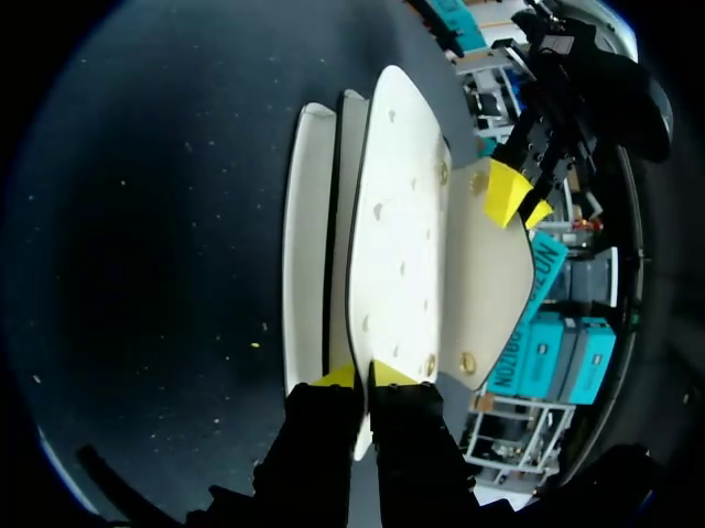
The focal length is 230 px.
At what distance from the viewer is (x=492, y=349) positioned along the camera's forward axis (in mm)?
160

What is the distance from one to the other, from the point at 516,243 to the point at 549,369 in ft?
3.211

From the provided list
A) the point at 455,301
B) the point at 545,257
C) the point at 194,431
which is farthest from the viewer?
the point at 545,257

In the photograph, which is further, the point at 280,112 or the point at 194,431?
the point at 280,112

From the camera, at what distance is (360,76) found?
14.7cm

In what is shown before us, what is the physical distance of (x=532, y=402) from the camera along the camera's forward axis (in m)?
1.968

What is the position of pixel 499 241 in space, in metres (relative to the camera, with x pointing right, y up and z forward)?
(0.101, 0.024, 0.153)

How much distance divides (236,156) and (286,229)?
0.044 m

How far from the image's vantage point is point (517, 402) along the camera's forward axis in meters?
2.094

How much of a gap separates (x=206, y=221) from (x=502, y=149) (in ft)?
0.549

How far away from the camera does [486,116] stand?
146.6cm

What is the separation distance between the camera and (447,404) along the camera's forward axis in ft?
1.154

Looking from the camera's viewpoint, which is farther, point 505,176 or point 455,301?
point 455,301

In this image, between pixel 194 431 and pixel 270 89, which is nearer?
pixel 194 431

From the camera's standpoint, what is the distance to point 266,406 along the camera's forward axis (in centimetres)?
9.9

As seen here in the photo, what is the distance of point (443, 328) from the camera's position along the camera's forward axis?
195mm

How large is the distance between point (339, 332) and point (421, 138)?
13.1 cm

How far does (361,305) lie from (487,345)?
0.424 feet

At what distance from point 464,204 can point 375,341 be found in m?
0.139

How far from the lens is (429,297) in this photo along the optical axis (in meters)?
0.162

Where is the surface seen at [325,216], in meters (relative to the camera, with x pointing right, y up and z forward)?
(-0.022, 0.032, 0.126)

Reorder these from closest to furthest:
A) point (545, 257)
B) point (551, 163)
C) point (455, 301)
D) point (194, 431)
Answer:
1. point (194, 431)
2. point (551, 163)
3. point (455, 301)
4. point (545, 257)

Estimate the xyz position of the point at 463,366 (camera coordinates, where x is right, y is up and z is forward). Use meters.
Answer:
(0.087, -0.083, 0.183)
